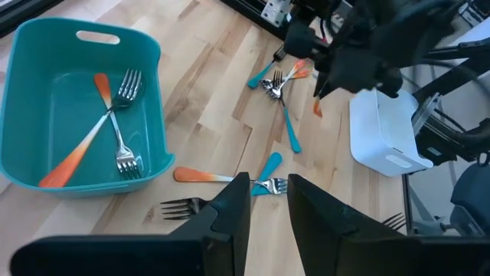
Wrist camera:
Input: Were the fork at (x=55, y=180) exchanged with an item placed at the very middle of the picture, in which direction, left or right, would the fork at (x=55, y=180) be carried?
Output: Right
Input: Would the fork at (x=55, y=180) have to move rightward in the picture to reach its centre?
Output: Yes
Input: A rangefinder aimed at the fork at (x=55, y=180) accidentally measured the teal handle at (x=253, y=83) instead. Is the resulting reading for the fork at (x=55, y=180) too low or too high?
Output: Too high
